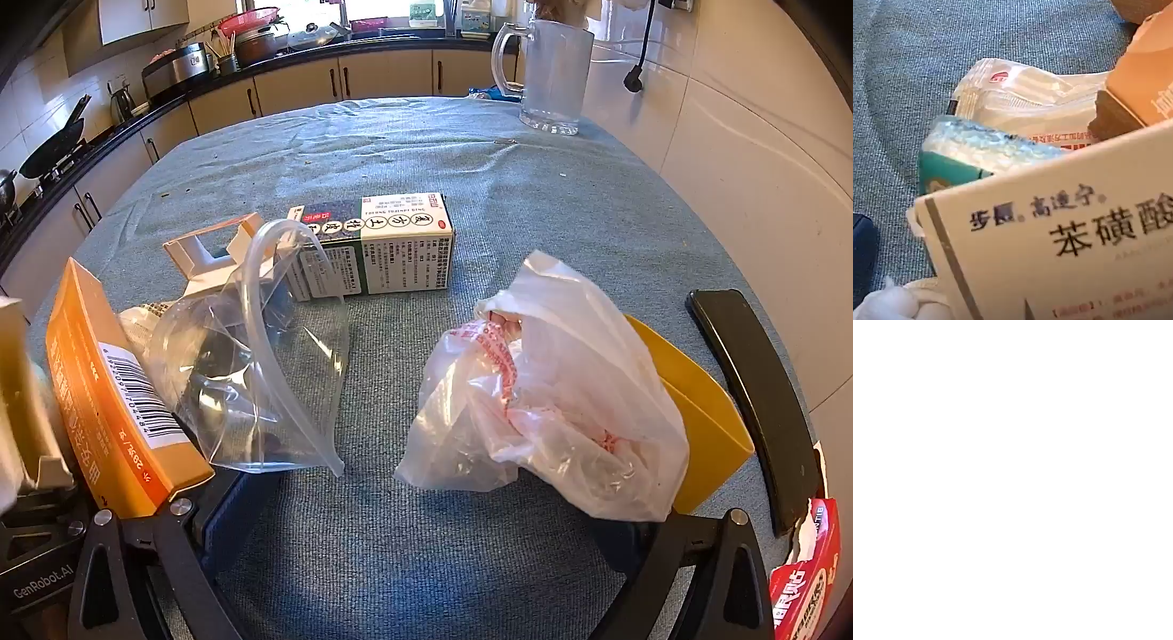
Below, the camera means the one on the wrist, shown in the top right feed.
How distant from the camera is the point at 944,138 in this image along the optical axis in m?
0.073

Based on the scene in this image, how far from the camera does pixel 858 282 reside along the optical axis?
93 mm

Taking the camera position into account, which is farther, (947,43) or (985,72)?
(947,43)

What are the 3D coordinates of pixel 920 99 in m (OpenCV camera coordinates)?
(-0.042, -0.027, 0.143)

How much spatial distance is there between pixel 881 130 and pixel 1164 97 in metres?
0.114

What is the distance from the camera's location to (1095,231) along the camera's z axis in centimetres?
4.8

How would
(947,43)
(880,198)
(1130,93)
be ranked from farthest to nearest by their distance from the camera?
(947,43)
(880,198)
(1130,93)

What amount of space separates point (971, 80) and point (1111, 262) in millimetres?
96

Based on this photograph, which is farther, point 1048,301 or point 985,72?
point 985,72

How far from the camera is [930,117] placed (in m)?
0.138

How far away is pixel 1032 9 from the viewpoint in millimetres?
174

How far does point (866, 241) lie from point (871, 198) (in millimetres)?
23

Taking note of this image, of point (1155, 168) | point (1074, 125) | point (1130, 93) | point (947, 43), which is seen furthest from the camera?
point (947, 43)

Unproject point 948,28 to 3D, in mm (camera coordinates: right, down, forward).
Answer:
(-36, -71, 167)

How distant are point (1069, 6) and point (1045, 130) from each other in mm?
112

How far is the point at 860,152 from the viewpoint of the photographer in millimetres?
130

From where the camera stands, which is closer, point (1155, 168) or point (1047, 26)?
point (1155, 168)

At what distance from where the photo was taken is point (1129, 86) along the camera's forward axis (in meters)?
0.073

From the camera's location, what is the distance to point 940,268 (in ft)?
0.184

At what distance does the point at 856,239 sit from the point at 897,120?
0.199 ft

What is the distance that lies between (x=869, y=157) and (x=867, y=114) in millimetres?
24

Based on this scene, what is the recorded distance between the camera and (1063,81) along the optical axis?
0.113 metres

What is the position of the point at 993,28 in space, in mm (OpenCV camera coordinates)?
(-10, -70, 166)
